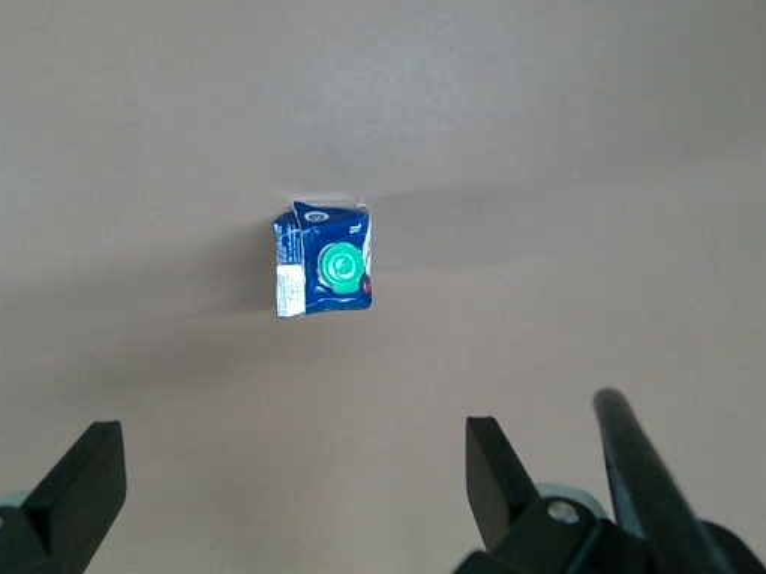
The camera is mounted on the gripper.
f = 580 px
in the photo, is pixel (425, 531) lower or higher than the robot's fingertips lower
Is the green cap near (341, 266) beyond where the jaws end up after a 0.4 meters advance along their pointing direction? no
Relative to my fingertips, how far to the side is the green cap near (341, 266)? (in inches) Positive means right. +0.7
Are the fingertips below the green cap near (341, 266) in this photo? yes
